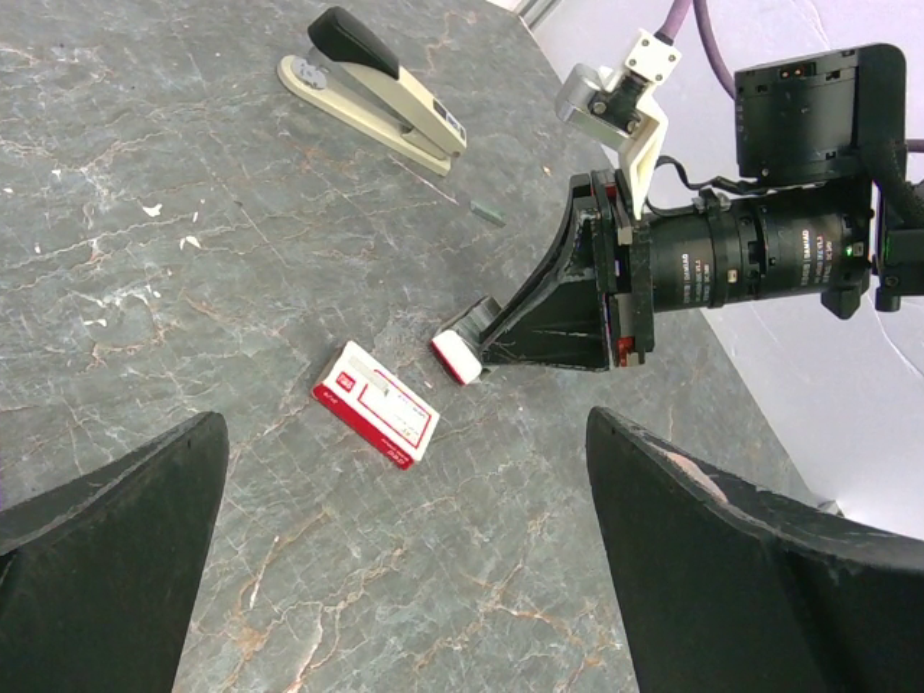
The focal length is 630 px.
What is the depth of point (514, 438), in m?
0.410
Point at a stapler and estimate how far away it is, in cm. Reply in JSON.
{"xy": [350, 65], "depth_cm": 43.2}
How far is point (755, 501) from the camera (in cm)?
9.0
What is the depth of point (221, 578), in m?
0.257
